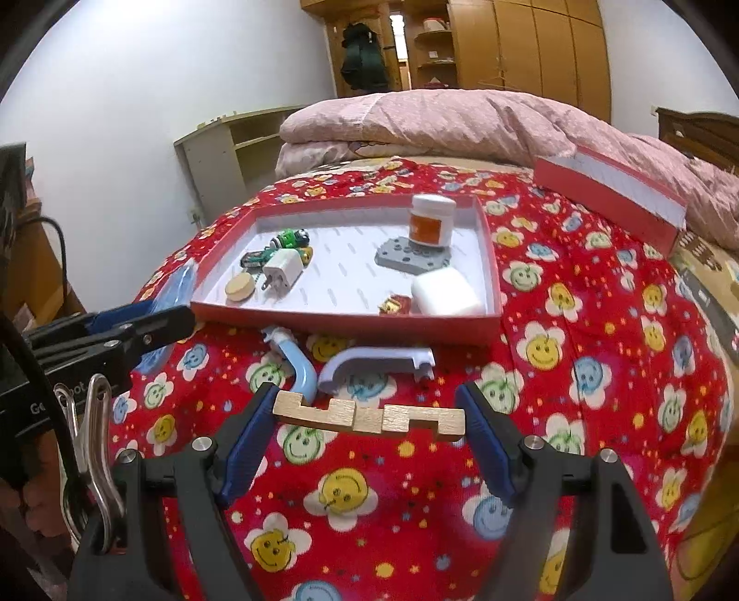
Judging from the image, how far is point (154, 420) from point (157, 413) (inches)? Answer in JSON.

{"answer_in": 0.3}

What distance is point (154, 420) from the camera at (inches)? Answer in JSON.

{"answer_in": 7.1}

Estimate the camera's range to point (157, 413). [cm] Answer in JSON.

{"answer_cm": 18.5}

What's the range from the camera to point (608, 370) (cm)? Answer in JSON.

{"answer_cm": 14.1}

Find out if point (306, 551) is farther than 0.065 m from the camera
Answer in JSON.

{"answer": true}

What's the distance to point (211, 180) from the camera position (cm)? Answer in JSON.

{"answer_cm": 122.7}

